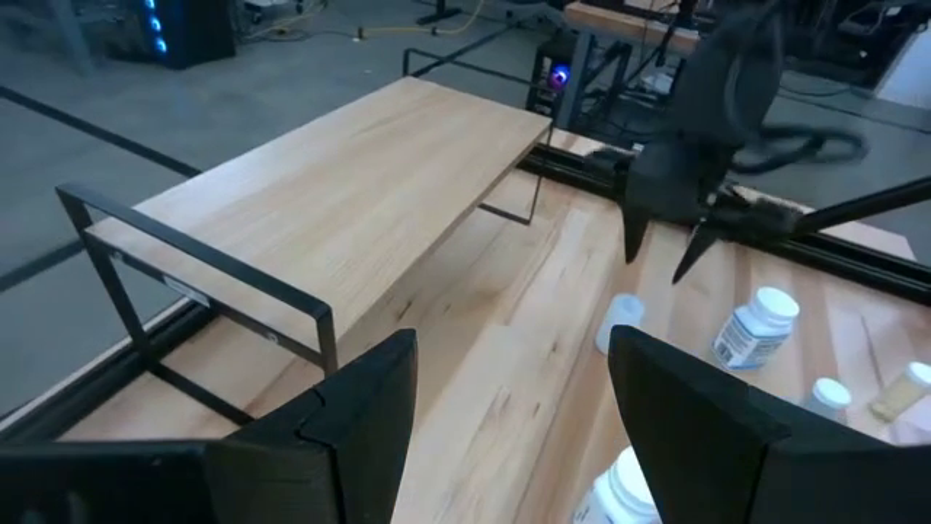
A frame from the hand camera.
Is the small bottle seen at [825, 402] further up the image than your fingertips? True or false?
False.
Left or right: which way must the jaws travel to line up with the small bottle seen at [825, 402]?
Right.
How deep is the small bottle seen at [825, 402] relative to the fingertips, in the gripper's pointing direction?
~233 millimetres.
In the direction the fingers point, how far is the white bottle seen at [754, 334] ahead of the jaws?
~302 millimetres.
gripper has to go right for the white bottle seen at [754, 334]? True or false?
True.
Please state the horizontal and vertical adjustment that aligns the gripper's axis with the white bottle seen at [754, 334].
Right by 259 millimetres, then down by 157 millimetres.
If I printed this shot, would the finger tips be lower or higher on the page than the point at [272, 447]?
Higher.
